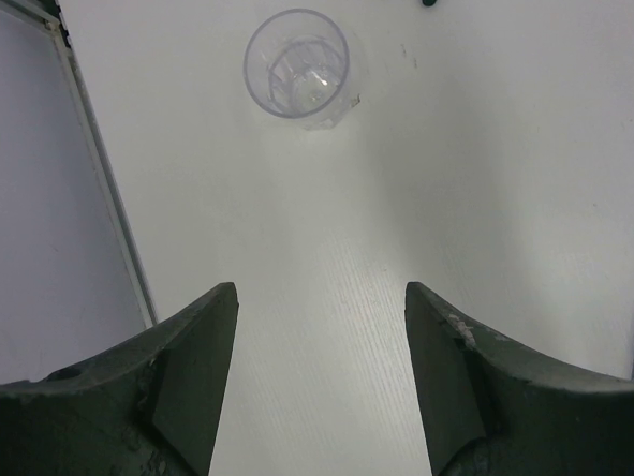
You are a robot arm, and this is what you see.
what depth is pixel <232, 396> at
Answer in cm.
43.0 centimetres
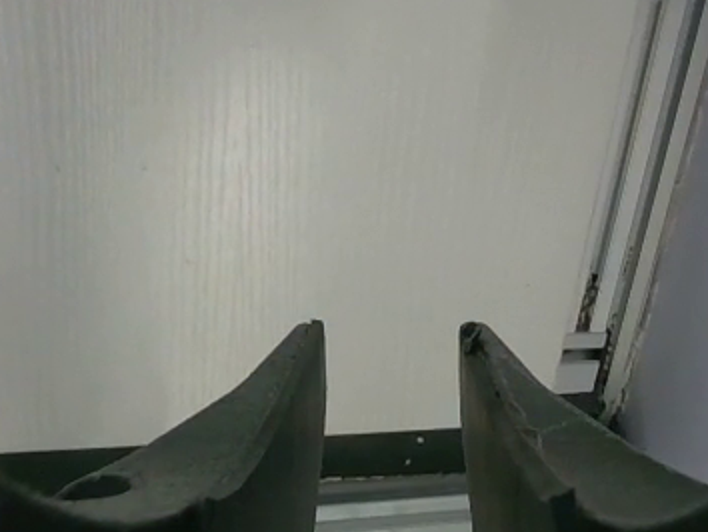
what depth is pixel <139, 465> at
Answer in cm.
8.4 centimetres
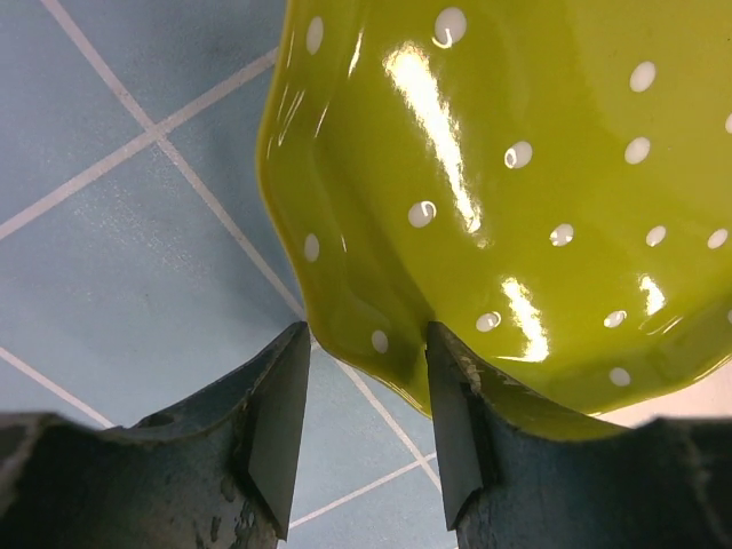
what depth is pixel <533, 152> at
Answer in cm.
12.4 centimetres
